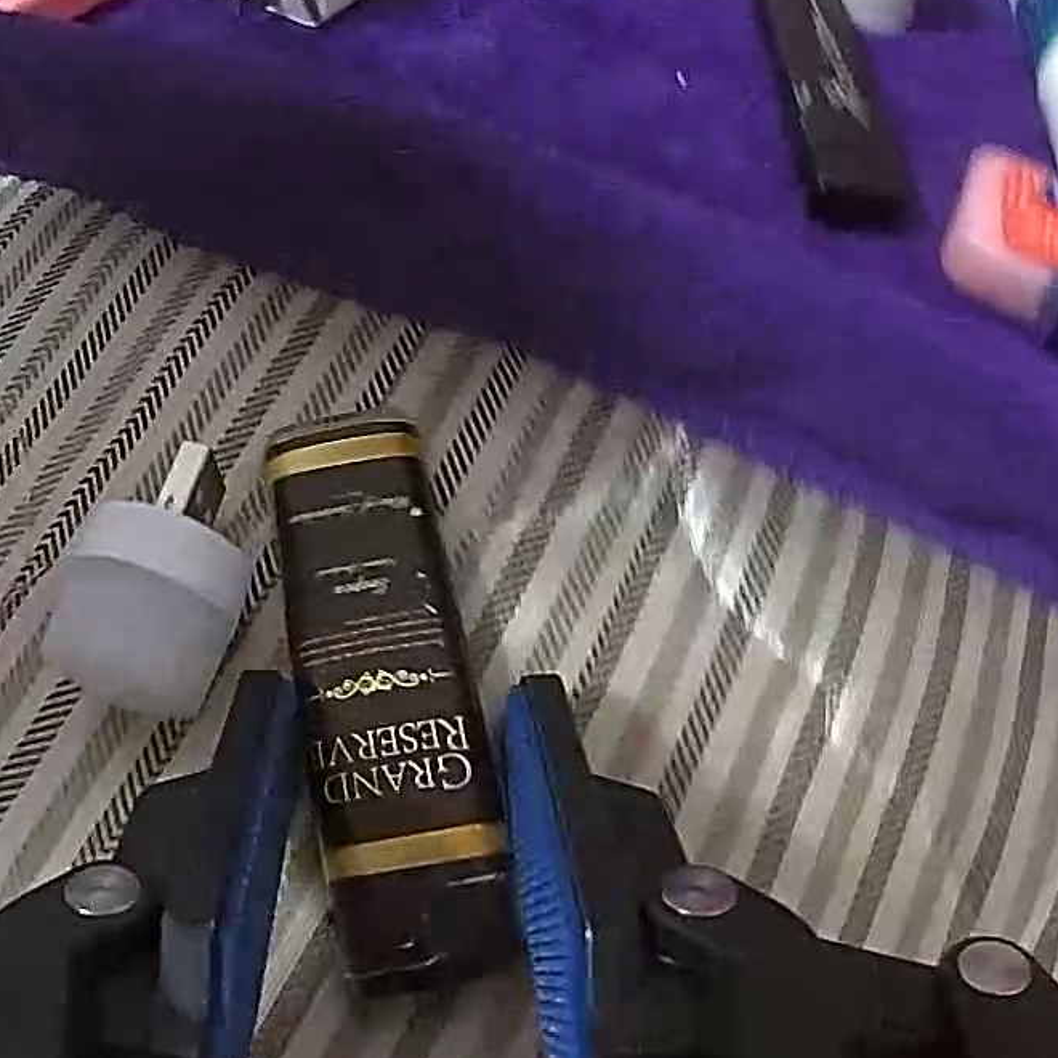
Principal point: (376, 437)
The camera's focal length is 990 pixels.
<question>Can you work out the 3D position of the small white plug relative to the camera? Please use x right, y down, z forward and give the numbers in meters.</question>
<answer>(-0.030, 0.018, 0.114)</answer>
